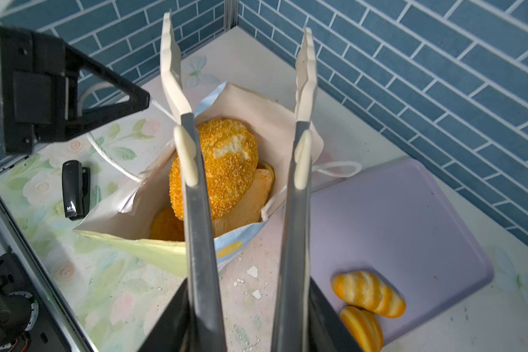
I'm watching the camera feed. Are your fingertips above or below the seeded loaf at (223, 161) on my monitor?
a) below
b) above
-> a)
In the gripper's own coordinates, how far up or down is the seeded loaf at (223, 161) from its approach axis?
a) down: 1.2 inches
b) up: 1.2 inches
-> a)
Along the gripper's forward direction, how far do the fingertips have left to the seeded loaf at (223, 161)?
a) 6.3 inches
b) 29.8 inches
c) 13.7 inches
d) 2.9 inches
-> a)
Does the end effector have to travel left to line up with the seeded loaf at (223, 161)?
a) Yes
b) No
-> a)
